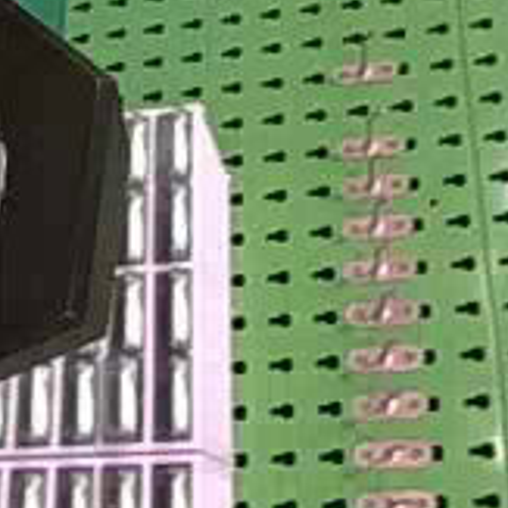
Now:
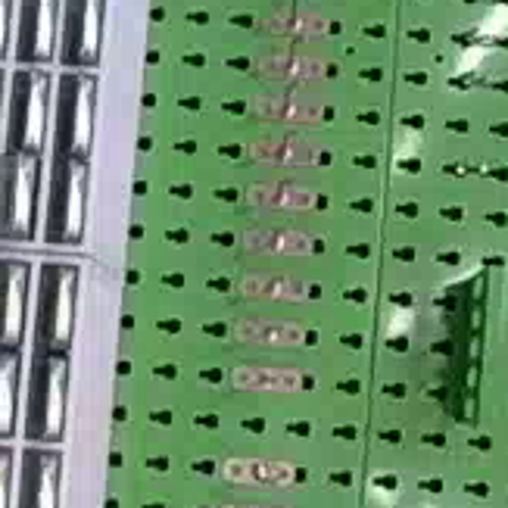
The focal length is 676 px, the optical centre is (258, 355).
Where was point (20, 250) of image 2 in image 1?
[129, 453]
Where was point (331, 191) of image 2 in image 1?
[438, 344]
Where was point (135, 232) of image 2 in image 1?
[239, 412]
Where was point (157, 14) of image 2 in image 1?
[237, 198]
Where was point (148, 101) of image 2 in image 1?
[237, 281]
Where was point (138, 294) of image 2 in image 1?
[249, 478]
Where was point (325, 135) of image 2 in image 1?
[421, 289]
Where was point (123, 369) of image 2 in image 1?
out of view
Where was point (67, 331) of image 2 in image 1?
out of view
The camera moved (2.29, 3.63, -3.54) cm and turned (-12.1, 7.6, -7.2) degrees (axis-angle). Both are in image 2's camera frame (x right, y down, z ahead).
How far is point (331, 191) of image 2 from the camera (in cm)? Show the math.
Same point in image 1: (438, 344)
Lens distortion: small
Corrected for the turn = (438, 344) rotated by (12.1, -7.6, 7.2) degrees = (357, 218)
Disparity in y = 218 − 191 = 27 px
Pixels from centre = 218 − 355 = -137 px
Depth = (focal length × move down − pixels from centre × move ahead) ÷ disparity = (676 × 3.63 − (-137) × (-3.54)) ÷ 27 = (2453.88 − 484.98) ÷ 27 = 1968.9 ÷ 27 = 72.9 cm
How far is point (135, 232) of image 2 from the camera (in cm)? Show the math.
Same point in image 1: (239, 412)
Lens distortion: small
Corrected for the turn = (239, 412) rotated by (12.1, -7.6, 7.2) degrees = (150, 260)
Disparity in y = 260 − 232 = 28 px
Pixels from centre = 260 − 355 = -95 px
Depth = (focal length × move down − pixels from centre × move ahead) ÷ disparity = (676 × 3.63 − (-95) × (-3.54)) ÷ 28 = (2453.88 − 336.3) ÷ 28 = 2117.58 ÷ 28 = 75.6 cm
